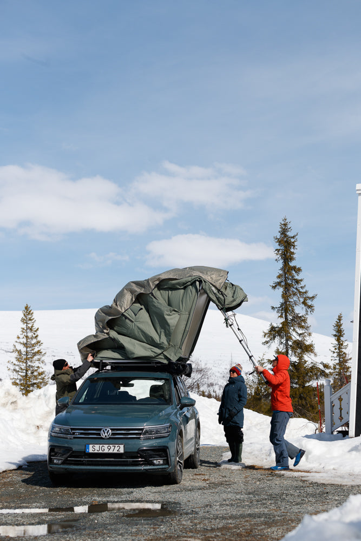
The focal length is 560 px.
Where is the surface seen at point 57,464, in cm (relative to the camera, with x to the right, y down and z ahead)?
(-166, 261, 748)

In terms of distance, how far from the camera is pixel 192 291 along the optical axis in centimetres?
965

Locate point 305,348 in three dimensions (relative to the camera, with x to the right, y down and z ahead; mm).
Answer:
(7828, 4897, 34906)

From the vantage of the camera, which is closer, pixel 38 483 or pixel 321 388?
pixel 38 483

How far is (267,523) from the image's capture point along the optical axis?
5.19m

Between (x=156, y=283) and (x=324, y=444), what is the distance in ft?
15.1

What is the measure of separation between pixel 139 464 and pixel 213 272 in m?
3.87

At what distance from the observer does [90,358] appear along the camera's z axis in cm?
969

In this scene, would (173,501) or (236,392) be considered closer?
(173,501)

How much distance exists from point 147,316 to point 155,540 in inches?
206

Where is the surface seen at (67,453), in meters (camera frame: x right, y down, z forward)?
(-1.49, 2.43, 7.40)

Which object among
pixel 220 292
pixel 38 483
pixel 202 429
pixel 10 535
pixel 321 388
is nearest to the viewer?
pixel 10 535

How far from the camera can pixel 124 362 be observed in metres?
9.63

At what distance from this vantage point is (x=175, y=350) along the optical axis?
9438mm

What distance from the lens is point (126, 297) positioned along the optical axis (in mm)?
9672

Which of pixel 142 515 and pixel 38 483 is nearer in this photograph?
pixel 142 515

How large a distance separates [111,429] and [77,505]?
1184 mm

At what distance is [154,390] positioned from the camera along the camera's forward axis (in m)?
8.70

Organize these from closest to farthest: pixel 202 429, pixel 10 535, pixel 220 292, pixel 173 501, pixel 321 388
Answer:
pixel 10 535 → pixel 173 501 → pixel 220 292 → pixel 202 429 → pixel 321 388

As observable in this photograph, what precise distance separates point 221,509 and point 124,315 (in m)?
4.31

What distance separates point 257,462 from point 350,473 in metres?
2.31

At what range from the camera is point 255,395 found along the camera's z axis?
3531 cm

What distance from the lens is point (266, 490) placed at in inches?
287
